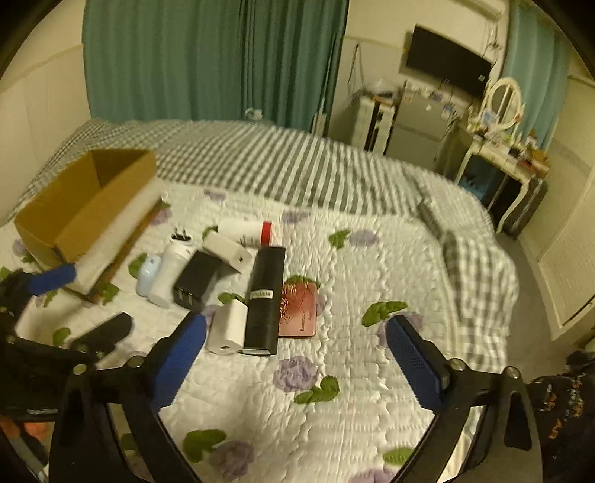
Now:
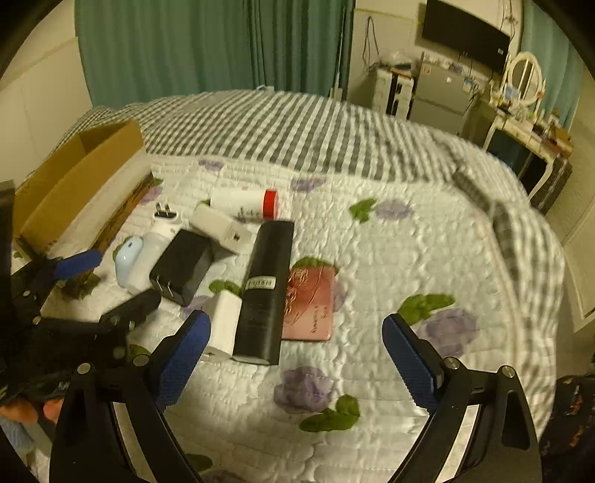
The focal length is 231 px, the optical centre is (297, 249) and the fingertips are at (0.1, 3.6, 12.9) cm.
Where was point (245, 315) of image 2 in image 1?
[250, 319]
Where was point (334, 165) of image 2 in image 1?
[317, 201]
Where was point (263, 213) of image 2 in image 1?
[261, 241]
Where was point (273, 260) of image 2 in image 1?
[271, 277]
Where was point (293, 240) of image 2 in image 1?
[284, 262]
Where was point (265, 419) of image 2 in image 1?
[267, 397]
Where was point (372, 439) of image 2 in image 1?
[349, 407]
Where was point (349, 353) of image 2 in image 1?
[328, 346]
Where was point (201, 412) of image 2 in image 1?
[217, 394]
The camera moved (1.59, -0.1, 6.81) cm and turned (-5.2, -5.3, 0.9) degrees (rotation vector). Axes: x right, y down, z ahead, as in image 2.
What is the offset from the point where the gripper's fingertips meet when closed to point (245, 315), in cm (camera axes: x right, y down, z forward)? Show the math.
Same point in image 1: (250, 319)
Lens distortion: small
Without the rotation = (250, 319) rotated by (5.2, 5.3, -0.9) degrees = (274, 296)
Parallax in x = 274 - 245 = 29 px
Pixels from centre = 274 - 297 = -23 px
Depth = (focal length * move right - pixels from centre * move ahead) / parallax = (231 * 1.59 - (-23) * 6.81) / 29 = (367.29 - (-156.63)) / 29 = 523.92 / 29 = 18.1 cm
Right of the camera ≈ -4.3 cm
Down from the camera ≈ 5.5 cm
From the fingertips = (right, down, depth) - fingertips = (-4.3, 5.5, 18.1) - (0.1, 3.6, 12.9) = (-4.4, 1.9, 5.2) cm
Between the fingers? no
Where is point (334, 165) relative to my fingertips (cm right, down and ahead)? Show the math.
Same point in image 1: (317, 201)
Lens distortion: too large to triangulate
Depth ≈ 29.3 cm
Right of the camera ≈ 5.0 cm
Down from the camera ≈ -11.3 cm
From the fingertips = (right, down, depth) - fingertips = (5.0, -11.3, 29.3) - (0.1, 3.6, 12.9) = (4.9, -14.9, 16.4) cm
Between the fingers? no
